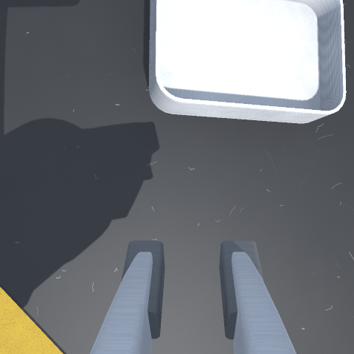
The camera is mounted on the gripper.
<question>Check whether the distance from the camera to the tray at (248, 58) is below 38 centimeters.</question>
<answer>yep</answer>
<question>Camera-to-pixel (87, 194) range? No need to be exact.</question>
<answer>20 centimeters</answer>
<question>distance camera pixel (188, 203)
No need to be exact.</question>
<answer>22 centimeters</answer>
<question>How far is pixel (273, 100) from where the picture was taken? No need to be exact.</question>
<answer>24 centimeters</answer>
<question>i need the depth for pixel (313, 282)
No need to be exact.</question>
<answer>24 centimeters</answer>
<question>Camera-to-pixel (290, 291) range? No need to be exact.</question>
<answer>23 centimeters</answer>
<question>What's the distance from my viewpoint to pixel (347, 14)? No need to be exact.</question>
<answer>26 centimeters</answer>
<question>Find the depth of pixel (193, 98). No need to be exact.</question>
<answer>22 centimeters</answer>
